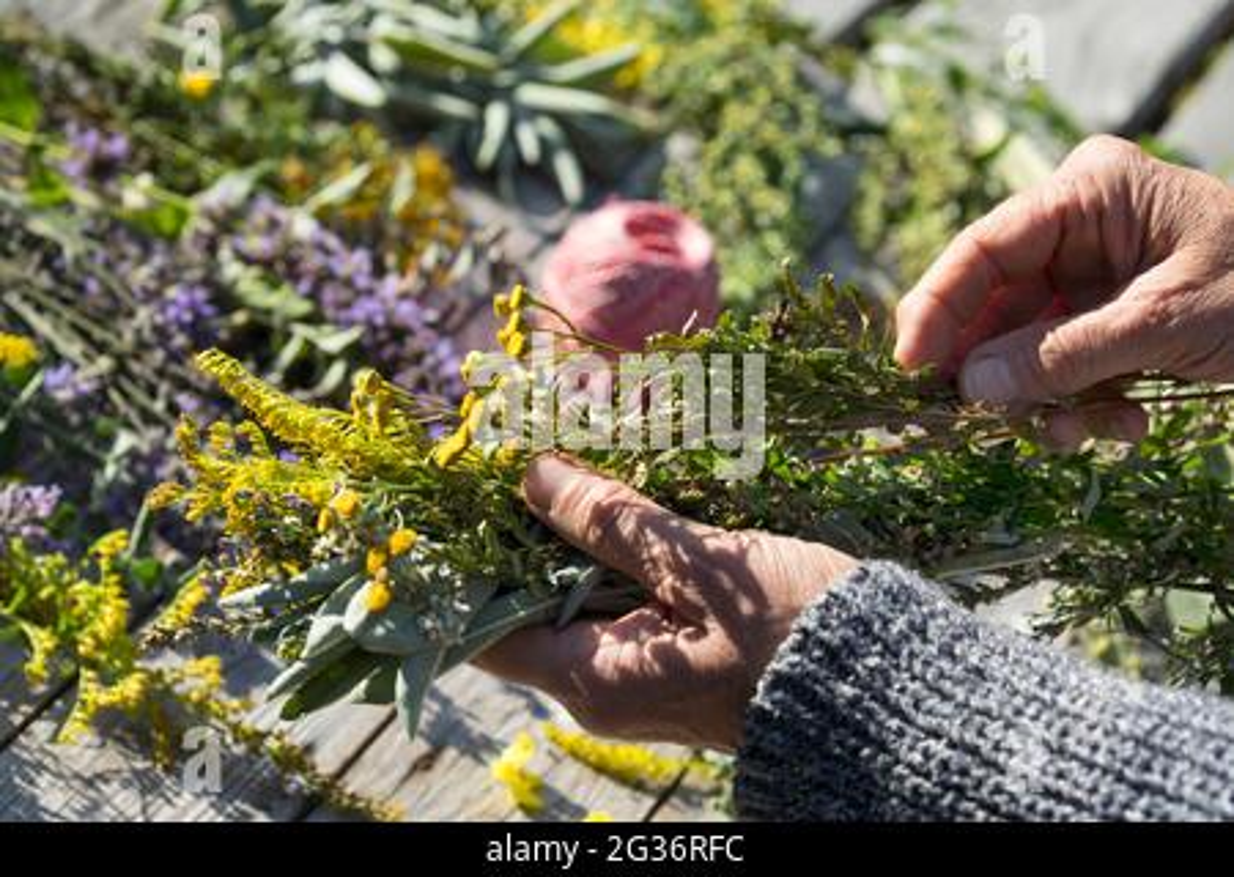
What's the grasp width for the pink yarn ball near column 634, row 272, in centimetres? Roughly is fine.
Probably around 8 cm.
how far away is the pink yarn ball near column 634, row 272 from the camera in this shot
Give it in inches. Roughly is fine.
Maybe 46 in.
